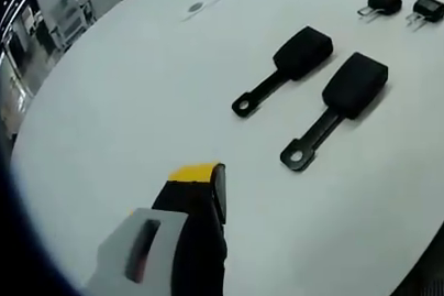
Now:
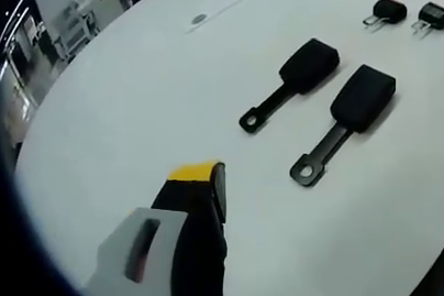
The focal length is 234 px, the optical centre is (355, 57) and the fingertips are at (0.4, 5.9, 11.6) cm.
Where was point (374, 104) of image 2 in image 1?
[365, 91]
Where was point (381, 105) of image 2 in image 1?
[373, 92]
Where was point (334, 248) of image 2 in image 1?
[323, 235]
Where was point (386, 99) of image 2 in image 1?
[378, 87]
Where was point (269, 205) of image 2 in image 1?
[259, 190]
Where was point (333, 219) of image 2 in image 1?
[322, 205]
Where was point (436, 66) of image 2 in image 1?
[429, 57]
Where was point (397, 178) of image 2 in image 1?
[387, 166]
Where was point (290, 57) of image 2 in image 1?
[284, 44]
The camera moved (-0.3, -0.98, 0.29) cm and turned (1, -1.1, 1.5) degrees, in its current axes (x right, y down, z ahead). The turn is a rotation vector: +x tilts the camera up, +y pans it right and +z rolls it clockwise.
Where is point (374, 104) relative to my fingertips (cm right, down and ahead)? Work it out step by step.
In image 1: (365, 91)
Lens distortion: small
Corrected for the turn = (365, 91) rotated by (-1, 1.1, -1.5) degrees = (370, 95)
Shift in y = 95 - 104 = -9 px, too small to triangulate
Estimated depth: about 24.5 cm
Right of the camera = (x - centre x) * depth / focal length = (374 - 355) * 24.5 / 234 = 2.0 cm
Down from the camera = (y - centre y) * depth / focal length = (104 - 57) * 24.5 / 234 = 4.9 cm
Offset = (right, down, depth) - fingertips = (2.0, 4.9, 24.5) - (0.4, 5.9, 11.6) = (1.6, -1.0, 12.9) cm
Between the fingers? no
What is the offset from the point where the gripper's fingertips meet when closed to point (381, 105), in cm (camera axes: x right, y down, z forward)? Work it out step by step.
In image 1: (373, 92)
Lens distortion: small
Corrected for the turn = (373, 92) rotated by (-1, 1.1, -1.5) degrees = (379, 96)
Shift in y = 96 - 105 = -9 px, too small to triangulate
Estimated depth: about 25.1 cm
Right of the camera = (x - centre x) * depth / focal length = (381 - 355) * 25.1 / 234 = 2.8 cm
Down from the camera = (y - centre y) * depth / focal length = (105 - 57) * 25.1 / 234 = 5.1 cm
Offset = (right, down, depth) - fingertips = (2.8, 5.1, 25.1) - (0.4, 5.9, 11.6) = (2.4, -0.8, 13.5) cm
Between the fingers? no
